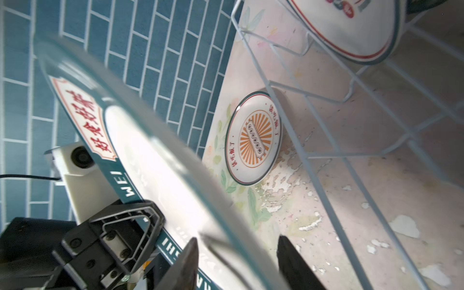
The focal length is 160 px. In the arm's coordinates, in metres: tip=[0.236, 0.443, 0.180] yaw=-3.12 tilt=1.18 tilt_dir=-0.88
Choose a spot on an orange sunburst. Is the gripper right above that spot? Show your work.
Orange sunburst: at (262, 125)
Where the gripper would land: (358, 230)
Offset right in the picture ≈ -0.123 m
Offset up in the picture ≈ 0.175 m
Picture right, in the arm's axes = (cos(yaw), sin(yaw)) = (cos(-3.12), sin(-3.12)) = (-1.000, -0.022)
Picture up, in the arm's axes = (-sin(yaw), cos(yaw)) = (0.022, -1.000)
Move = offset right * picture right + offset up * picture up = -0.123 * (-1.000, -0.022) + 0.175 * (0.022, -1.000) = (0.127, -0.172) m
Target = tip + move = (0.236, 0.443) + (0.127, -0.172) = (0.363, 0.271) m
Distance to move = sqrt(0.127^2 + (-0.172)^2) = 0.214 m
Lined up (within 0.02 m)? 0.214 >= 0.02, so no
